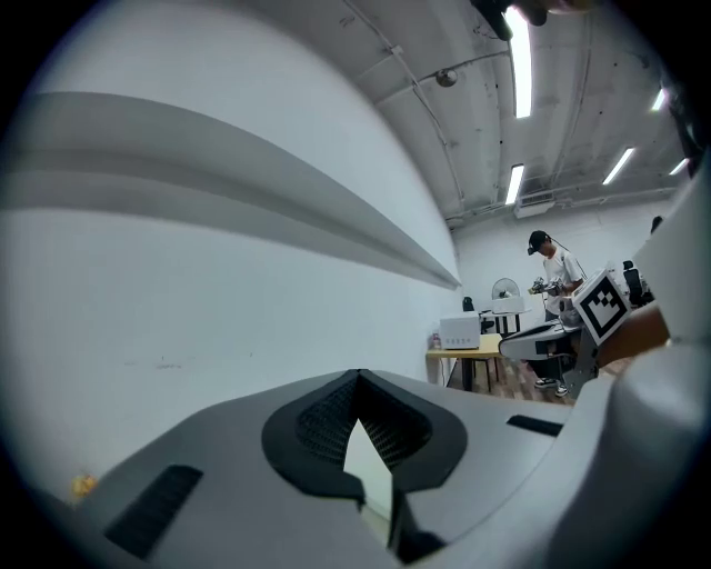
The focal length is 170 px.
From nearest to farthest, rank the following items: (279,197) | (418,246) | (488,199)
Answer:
(279,197) < (418,246) < (488,199)

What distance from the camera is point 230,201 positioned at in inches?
13.49

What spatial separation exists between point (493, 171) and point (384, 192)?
3.36m

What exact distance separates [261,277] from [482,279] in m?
4.86

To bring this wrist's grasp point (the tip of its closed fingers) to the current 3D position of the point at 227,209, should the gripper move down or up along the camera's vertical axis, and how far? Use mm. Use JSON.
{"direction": "up", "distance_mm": 241}

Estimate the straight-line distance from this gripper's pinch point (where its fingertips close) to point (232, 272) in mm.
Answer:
378

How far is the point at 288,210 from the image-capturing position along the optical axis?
482mm

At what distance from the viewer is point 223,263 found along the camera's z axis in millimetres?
321

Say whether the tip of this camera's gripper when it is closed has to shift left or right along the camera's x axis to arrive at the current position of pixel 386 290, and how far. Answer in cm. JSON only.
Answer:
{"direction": "right", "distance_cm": 14.9}

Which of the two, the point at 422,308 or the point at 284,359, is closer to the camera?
the point at 284,359

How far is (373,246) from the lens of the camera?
869 mm

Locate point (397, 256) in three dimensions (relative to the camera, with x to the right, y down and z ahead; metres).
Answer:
(0.273, -0.193, 1.102)

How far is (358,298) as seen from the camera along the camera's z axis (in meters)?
0.69

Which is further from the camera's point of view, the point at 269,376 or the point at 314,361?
the point at 314,361

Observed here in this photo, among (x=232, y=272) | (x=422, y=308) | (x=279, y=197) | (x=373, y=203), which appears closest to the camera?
(x=232, y=272)

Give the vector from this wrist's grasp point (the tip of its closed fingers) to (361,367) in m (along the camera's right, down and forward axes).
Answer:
(0.011, 0.273, 0.512)

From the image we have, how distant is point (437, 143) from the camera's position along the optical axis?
179.0 centimetres

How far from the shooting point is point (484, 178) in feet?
8.08

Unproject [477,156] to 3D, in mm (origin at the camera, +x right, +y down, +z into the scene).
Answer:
(2004, -2147, 2017)

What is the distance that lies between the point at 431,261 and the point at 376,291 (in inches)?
34.98

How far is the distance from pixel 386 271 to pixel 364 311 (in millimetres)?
317

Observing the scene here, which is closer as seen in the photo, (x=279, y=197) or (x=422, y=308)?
(x=279, y=197)

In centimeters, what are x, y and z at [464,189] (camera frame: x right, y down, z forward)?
(222.8, -196.8, 282.9)

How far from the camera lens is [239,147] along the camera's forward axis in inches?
10.12

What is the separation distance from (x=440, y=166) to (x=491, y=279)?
10.189 ft

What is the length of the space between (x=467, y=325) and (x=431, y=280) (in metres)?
0.75

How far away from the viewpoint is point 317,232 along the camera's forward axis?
0.57 m
